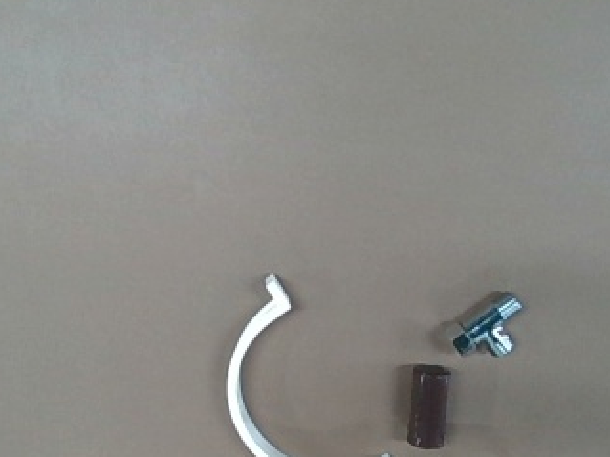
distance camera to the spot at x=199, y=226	58.6 cm
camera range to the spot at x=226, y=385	59.8 cm
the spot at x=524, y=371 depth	58.8 cm
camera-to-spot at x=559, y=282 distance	58.1 cm
